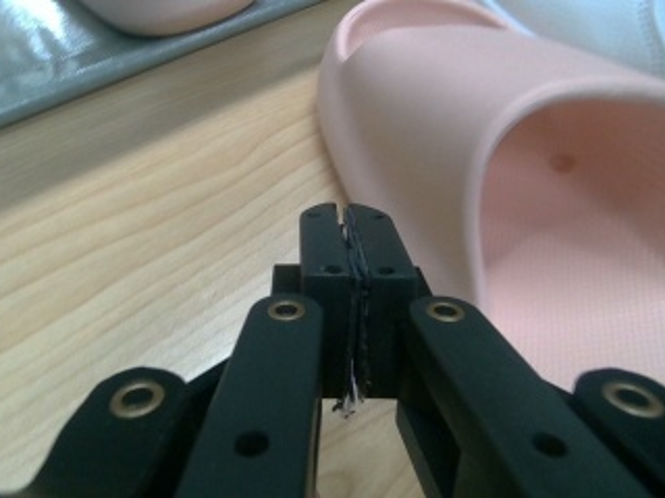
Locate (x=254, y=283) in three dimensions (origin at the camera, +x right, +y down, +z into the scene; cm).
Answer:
(-2.9, 1.3, 16.5)

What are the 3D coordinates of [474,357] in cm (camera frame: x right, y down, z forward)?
(2.0, 1.6, 6.6)

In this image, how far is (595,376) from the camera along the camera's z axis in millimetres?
65

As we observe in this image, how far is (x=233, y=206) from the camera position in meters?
0.182

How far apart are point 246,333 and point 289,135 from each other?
0.149 m

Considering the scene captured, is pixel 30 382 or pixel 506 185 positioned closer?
pixel 30 382

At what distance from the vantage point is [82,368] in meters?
0.143

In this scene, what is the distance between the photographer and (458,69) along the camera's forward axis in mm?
129

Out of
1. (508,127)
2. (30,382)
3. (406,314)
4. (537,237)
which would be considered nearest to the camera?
(406,314)

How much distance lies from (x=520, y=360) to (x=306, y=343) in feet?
0.102

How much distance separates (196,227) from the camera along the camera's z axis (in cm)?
17.5

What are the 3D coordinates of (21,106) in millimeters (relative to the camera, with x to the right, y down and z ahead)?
(-137, -63, 190)

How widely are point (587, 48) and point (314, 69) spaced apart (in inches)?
4.82

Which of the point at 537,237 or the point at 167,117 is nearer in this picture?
the point at 537,237

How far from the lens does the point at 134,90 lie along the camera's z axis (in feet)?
0.687

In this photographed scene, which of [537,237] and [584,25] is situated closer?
[537,237]

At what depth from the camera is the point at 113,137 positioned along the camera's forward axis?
19.3 centimetres

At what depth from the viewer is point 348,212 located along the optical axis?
0.118 metres

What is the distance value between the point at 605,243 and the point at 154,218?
16.6 cm

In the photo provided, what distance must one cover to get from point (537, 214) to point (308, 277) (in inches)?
4.78

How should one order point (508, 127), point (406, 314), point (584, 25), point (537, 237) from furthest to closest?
1. point (584, 25)
2. point (537, 237)
3. point (508, 127)
4. point (406, 314)

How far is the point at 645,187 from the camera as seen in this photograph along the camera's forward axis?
15.1cm

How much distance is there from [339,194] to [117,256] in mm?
91
